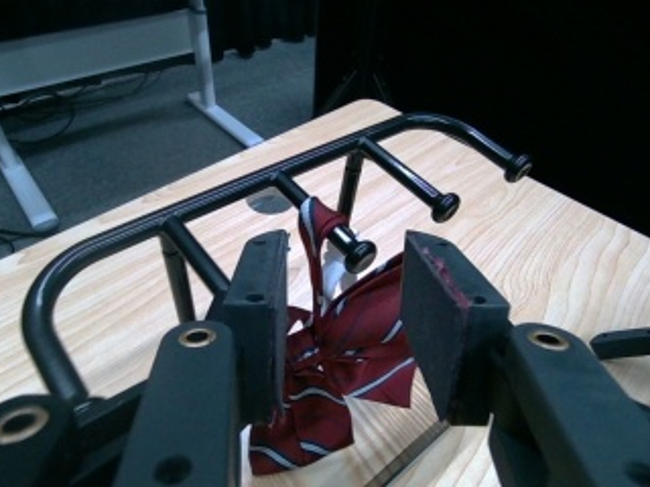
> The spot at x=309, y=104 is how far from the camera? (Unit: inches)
about 74.0 in
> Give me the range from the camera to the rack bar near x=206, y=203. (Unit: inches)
about 6.0 in
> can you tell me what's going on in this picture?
a black robot gripper is open around a dark red striped bow hanging on a black metal rack that stands on a light wooden table.
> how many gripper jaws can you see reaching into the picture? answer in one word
two
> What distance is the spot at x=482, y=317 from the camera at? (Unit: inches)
about 2.9 in
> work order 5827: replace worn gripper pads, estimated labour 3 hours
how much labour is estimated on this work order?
the estimated labour is 3 hours.
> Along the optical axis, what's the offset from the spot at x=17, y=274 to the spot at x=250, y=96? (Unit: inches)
about 60.5 in
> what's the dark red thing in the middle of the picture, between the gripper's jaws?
a striped bow tie
